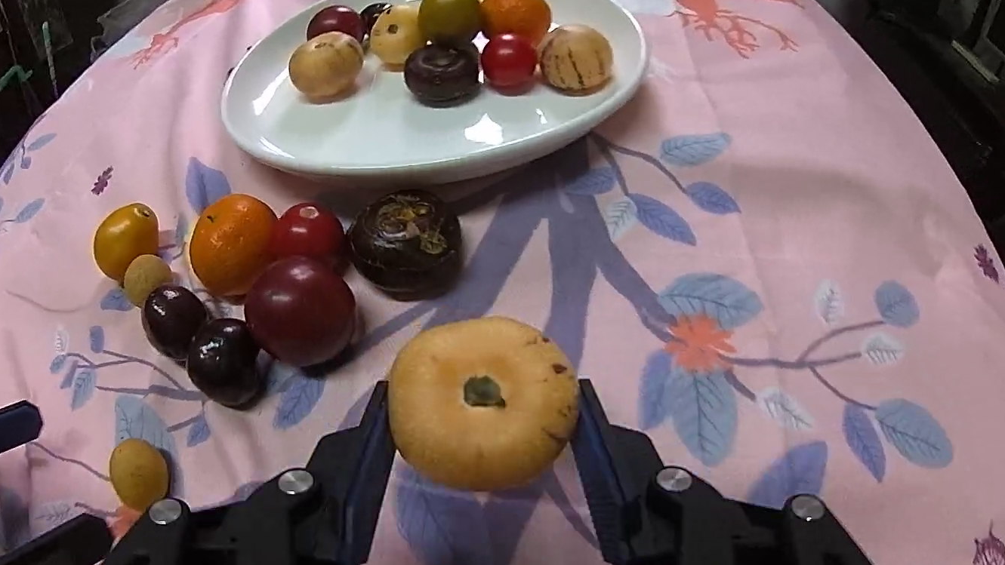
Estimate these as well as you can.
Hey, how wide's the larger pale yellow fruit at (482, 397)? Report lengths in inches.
1.7 inches
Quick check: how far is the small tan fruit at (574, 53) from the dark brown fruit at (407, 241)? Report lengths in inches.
5.5 inches
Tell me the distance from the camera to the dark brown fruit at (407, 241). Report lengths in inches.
6.6 inches
